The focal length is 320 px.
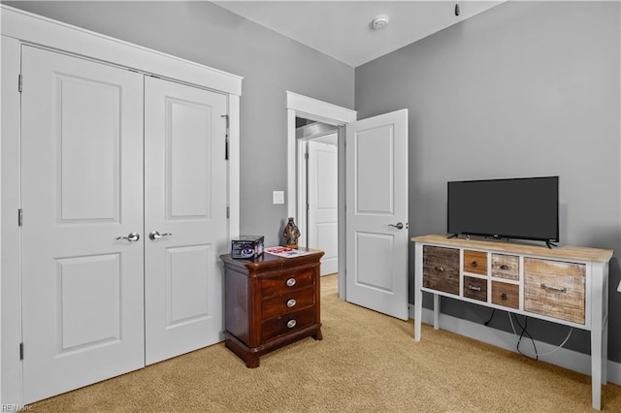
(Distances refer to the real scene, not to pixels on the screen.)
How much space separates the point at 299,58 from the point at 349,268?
2.30 meters

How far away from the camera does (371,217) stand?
3.35 meters

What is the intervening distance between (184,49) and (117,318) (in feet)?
6.57

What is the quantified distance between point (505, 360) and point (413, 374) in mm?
767

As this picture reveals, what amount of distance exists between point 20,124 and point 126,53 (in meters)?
0.76

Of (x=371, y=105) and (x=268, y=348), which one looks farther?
(x=371, y=105)

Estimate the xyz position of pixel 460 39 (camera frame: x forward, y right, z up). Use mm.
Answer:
(2842, 1339, 1494)

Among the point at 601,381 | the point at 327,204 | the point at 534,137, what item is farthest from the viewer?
the point at 327,204

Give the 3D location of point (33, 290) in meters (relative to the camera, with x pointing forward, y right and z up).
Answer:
(1.84, -1.60, -0.49)

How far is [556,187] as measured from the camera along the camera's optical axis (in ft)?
6.81

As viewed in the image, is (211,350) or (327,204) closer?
(211,350)

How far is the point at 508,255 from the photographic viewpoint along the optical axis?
2.12 m

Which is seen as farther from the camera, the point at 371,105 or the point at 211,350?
the point at 371,105

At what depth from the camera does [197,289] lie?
250 centimetres

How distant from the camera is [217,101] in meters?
2.59

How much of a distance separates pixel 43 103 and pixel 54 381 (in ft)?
5.42

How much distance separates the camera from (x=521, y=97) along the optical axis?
8.12 ft

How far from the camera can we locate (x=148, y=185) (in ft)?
7.38

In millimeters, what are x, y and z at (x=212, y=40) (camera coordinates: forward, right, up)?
(2594, -795, 1356)

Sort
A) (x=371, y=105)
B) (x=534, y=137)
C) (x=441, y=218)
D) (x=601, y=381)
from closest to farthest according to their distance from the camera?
(x=601, y=381) → (x=534, y=137) → (x=441, y=218) → (x=371, y=105)

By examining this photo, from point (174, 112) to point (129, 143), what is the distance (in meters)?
0.40

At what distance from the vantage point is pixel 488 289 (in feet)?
7.25

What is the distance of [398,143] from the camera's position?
10.0ft
